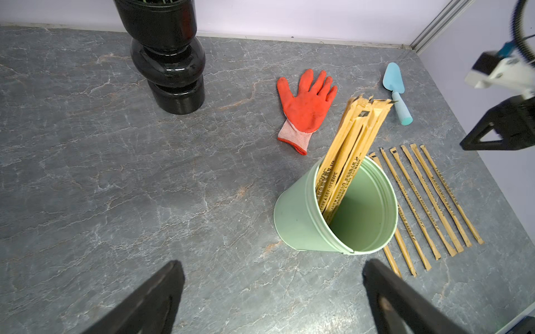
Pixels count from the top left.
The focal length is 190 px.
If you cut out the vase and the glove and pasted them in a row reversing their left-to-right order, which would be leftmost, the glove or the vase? the glove
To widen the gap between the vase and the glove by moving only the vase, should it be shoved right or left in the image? left
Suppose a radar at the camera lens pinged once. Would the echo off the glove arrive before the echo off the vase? no
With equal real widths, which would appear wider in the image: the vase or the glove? the vase
